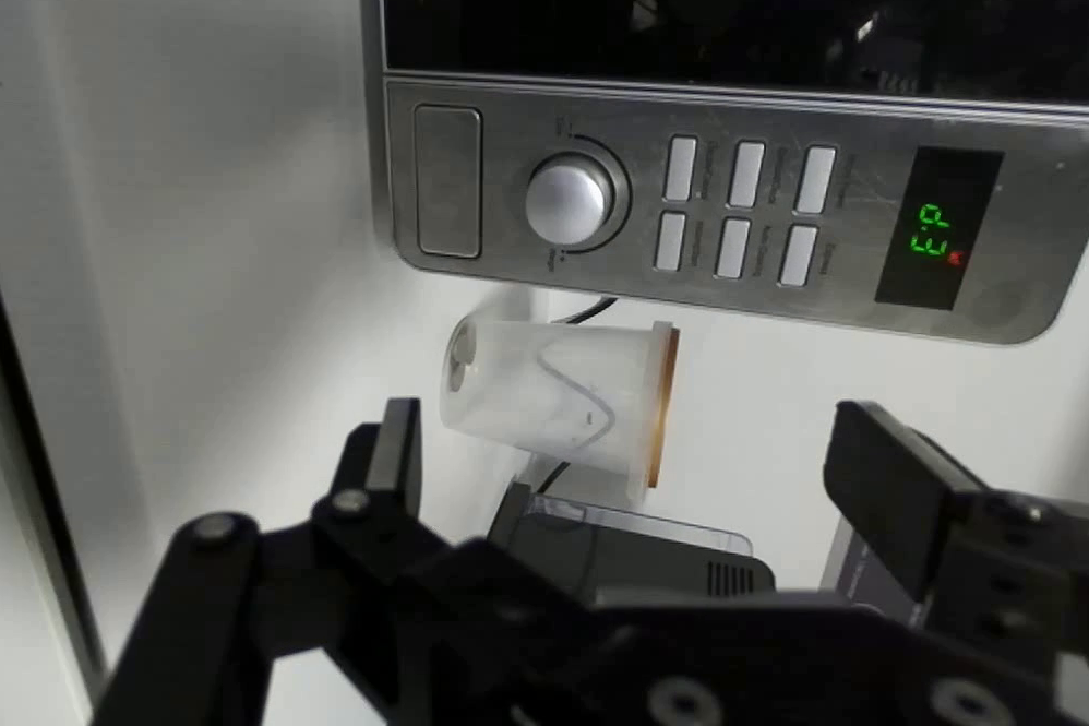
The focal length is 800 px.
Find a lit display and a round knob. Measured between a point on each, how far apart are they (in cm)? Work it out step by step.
Lit display: at (937, 229), depth ≈ 25.1 cm
Round knob: at (569, 200), depth ≈ 27.1 cm
Offset in the image plane ≈ 11.4 cm
Depth offset = 27.1 - 25.1 = 2.0 cm
Distance = √(offset in the image plane² + depth offset²) = √(11.4² + 2.0²) = 11.6 cm
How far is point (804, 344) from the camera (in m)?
0.702
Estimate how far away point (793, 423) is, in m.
0.737
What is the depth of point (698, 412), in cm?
75.9
